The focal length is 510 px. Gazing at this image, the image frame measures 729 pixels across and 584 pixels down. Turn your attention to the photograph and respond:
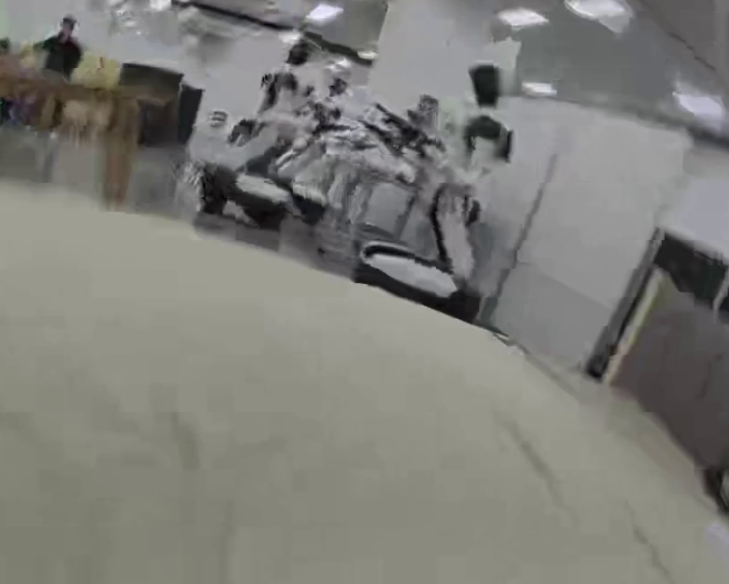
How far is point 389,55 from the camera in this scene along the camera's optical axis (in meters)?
5.743

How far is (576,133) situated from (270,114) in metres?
2.187

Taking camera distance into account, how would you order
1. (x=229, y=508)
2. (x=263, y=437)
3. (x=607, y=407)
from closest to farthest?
1. (x=229, y=508)
2. (x=263, y=437)
3. (x=607, y=407)

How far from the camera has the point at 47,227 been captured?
0.677 meters

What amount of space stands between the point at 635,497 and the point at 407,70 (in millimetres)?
5892

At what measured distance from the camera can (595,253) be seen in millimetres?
3103

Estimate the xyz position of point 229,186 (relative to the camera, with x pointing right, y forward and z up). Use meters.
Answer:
(-0.957, 3.679, 0.805)

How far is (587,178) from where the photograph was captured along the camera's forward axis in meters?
3.263

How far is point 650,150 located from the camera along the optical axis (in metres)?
2.860

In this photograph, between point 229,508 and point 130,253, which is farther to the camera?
point 130,253

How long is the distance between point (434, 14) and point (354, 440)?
6307 millimetres

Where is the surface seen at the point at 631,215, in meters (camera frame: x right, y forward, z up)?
(1.629, 2.905, 0.528)

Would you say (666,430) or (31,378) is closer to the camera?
(31,378)

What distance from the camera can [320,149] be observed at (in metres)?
5.002

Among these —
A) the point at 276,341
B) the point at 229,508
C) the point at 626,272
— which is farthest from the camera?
the point at 626,272

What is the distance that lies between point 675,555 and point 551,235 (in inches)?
122.93

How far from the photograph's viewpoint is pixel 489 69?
2.656 meters

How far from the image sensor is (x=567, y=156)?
3.454 meters

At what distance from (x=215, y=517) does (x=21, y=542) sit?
0.118 meters

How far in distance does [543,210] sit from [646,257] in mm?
942

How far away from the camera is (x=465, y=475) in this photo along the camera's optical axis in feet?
1.535

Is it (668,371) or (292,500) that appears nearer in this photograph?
(292,500)

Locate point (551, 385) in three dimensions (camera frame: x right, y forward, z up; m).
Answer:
(0.373, 0.968, -0.165)
